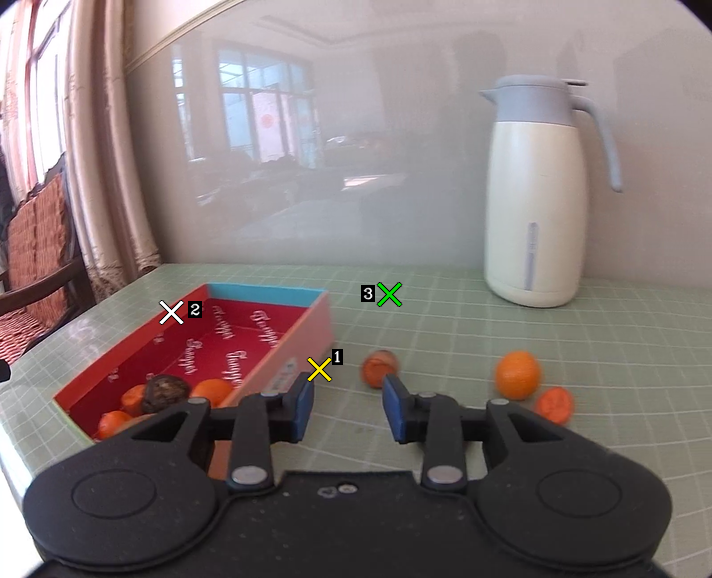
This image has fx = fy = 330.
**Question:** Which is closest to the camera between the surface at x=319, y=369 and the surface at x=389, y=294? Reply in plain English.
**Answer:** The surface at x=319, y=369 is closer to the camera.

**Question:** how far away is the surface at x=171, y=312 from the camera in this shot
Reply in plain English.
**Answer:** 328 mm.

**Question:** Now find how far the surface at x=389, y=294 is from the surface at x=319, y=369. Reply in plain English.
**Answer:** approx 158 mm

